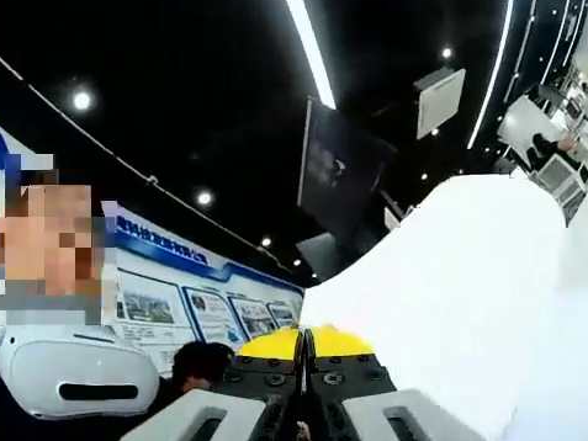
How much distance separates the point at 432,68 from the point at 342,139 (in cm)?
299.0

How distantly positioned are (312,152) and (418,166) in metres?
4.139

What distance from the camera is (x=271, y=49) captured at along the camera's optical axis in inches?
74.07

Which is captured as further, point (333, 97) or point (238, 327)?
point (238, 327)

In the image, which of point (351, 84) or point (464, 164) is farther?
point (464, 164)

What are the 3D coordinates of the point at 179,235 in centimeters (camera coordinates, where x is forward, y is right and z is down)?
(261.2, -123.8, 17.3)

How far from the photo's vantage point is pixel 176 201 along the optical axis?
2.683 m

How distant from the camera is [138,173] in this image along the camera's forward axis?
2.174 metres

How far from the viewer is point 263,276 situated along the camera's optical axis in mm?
4397

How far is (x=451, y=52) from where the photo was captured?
2.451 metres

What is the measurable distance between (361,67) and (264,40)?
1.136m

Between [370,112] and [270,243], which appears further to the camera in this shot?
[270,243]

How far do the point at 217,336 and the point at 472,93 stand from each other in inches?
196.73

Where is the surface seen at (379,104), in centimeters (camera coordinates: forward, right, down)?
(287.3, 105.1, -144.6)

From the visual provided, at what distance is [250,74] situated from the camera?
2.006m

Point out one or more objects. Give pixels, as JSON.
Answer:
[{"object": "white sheet", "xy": [462, 295]}]

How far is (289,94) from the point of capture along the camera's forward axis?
2.332 metres

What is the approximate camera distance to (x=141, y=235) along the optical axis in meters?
1.953
